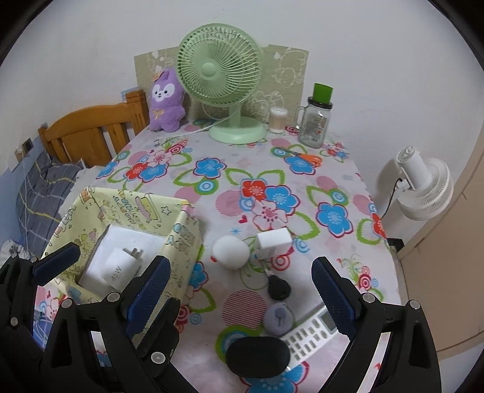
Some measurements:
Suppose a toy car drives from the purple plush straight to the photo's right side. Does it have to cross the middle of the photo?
Yes.

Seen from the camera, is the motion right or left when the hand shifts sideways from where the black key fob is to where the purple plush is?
Left.

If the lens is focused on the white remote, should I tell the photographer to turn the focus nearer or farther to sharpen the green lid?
Farther.

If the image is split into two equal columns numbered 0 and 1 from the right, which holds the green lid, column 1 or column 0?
Column 0.

